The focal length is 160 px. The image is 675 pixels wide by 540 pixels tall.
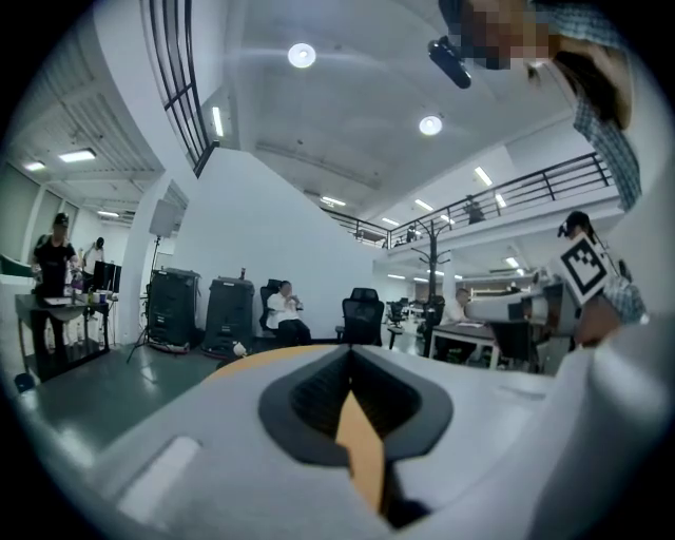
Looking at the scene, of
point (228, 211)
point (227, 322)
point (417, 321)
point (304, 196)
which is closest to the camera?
point (227, 322)

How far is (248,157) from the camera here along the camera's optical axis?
2241mm

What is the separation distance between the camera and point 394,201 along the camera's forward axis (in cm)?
485.4

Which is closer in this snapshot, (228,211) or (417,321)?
(228,211)

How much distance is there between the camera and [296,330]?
1843mm

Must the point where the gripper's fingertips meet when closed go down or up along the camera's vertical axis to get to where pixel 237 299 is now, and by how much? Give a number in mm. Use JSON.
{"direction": "down", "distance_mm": 296}

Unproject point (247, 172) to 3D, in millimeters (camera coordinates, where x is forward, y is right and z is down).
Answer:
(2217, -1610, -1631)

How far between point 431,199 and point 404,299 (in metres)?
3.671

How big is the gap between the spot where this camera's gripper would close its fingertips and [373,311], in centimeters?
166.4

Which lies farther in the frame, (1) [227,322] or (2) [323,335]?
(2) [323,335]

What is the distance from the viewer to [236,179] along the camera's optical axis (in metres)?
2.126

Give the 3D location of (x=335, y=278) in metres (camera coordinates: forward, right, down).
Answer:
(2.785, -0.118, 0.181)

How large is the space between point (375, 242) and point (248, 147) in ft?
14.849

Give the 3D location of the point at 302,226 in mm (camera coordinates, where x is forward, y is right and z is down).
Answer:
(2594, -682, -718)

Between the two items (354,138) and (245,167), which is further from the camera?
(354,138)

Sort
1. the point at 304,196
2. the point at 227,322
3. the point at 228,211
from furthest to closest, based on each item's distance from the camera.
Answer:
the point at 304,196 → the point at 228,211 → the point at 227,322

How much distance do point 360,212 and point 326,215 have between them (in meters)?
3.492

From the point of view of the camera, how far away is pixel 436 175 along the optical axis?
3666mm

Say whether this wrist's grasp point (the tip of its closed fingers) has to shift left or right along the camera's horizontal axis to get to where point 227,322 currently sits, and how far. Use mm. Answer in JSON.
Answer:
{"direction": "left", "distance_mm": 1309}

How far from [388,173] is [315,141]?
228.3 centimetres

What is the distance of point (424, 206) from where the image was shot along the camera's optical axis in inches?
198.96

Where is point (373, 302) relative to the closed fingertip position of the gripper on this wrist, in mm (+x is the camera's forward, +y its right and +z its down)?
(1603, 336, 316)

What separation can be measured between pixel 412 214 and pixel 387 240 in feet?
6.212

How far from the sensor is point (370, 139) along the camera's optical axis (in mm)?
3296

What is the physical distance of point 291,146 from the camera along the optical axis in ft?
11.984

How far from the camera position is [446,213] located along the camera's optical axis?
3.503m

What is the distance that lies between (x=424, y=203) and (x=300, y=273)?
16.134ft
